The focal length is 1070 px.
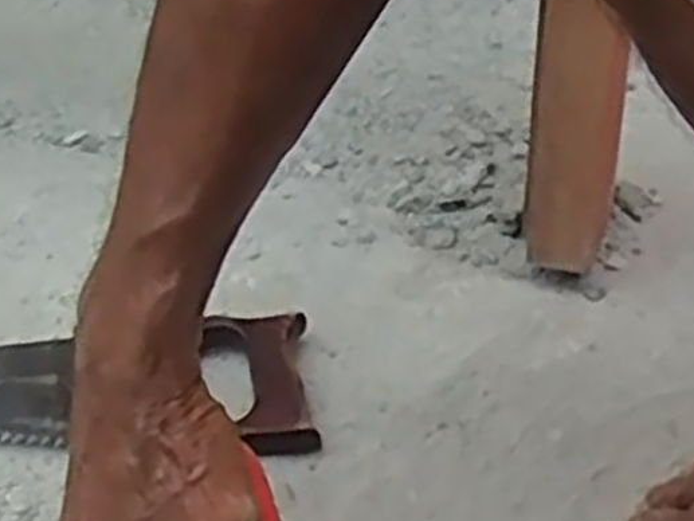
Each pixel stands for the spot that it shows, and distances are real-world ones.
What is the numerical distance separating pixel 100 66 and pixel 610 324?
54.4 cm

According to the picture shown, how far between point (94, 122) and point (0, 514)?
15.95 inches

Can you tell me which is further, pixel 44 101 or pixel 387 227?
pixel 44 101

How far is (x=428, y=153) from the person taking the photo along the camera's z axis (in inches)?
32.06

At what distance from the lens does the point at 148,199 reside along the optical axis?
370mm

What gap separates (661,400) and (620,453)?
4.6 cm

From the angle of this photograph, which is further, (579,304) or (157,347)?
(579,304)

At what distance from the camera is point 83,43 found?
3.381ft

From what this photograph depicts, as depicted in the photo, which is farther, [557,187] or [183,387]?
[557,187]

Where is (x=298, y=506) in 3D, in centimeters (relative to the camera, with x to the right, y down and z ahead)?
(-2.5, 12.4, 55.5)

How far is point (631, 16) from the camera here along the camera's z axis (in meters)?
0.329

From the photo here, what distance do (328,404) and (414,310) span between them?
0.097 meters

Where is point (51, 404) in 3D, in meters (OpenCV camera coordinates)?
(-0.167, 0.081, 0.602)

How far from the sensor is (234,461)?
0.389 meters

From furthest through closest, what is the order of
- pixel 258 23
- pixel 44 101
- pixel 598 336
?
pixel 44 101, pixel 598 336, pixel 258 23

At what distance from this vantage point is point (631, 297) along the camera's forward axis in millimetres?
677

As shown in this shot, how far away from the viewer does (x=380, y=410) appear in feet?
1.984

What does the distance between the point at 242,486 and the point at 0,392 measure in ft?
0.918

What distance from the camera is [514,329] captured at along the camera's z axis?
649mm

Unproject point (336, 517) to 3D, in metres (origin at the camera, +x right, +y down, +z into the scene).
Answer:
(-0.006, 0.127, 0.550)

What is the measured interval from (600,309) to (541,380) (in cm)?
7.5

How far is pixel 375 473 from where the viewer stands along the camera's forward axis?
0.573m

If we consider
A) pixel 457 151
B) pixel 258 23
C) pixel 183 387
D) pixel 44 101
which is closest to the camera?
pixel 258 23
